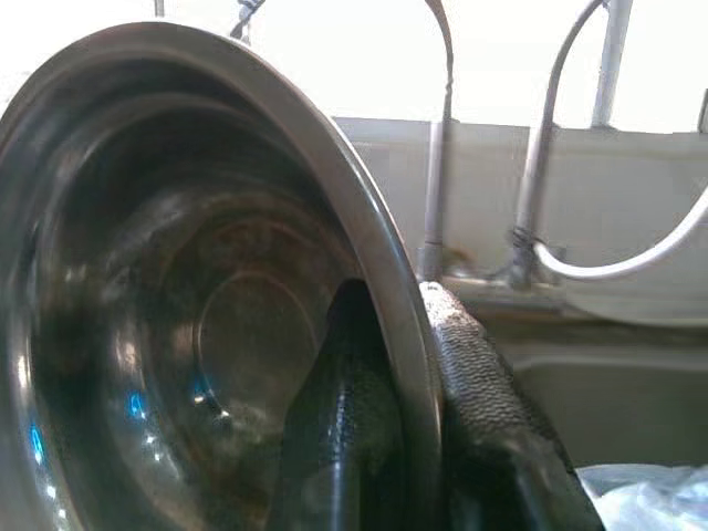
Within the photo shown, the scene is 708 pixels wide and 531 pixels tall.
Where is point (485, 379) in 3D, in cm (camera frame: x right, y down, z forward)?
(1.8, 1.6, 6.2)

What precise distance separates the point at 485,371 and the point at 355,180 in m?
0.03

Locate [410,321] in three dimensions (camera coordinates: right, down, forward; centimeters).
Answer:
(0.8, 0.8, 6.2)

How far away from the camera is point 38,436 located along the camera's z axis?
5.39 inches

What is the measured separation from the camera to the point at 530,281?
0.40m

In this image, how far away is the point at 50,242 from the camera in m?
0.13

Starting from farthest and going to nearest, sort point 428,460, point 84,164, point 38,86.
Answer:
point 84,164, point 38,86, point 428,460

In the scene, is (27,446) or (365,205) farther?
(27,446)

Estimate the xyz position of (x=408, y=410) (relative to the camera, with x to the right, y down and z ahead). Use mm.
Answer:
(8, 21, 61)

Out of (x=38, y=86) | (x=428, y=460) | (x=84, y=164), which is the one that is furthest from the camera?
(x=84, y=164)

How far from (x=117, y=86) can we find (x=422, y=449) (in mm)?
96

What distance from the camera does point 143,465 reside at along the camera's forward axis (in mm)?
141

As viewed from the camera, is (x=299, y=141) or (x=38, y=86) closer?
(x=299, y=141)

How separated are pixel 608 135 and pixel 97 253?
54.2cm

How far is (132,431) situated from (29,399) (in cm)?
3.1

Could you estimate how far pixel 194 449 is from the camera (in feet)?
0.46

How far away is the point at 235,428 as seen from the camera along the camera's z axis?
0.456 ft

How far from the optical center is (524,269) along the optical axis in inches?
15.65

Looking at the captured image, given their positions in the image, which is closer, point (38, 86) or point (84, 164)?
point (38, 86)

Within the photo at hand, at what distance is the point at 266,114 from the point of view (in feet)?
0.22

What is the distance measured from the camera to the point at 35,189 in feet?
0.41

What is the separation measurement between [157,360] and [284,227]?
0.216ft

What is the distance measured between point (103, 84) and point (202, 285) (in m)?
0.06
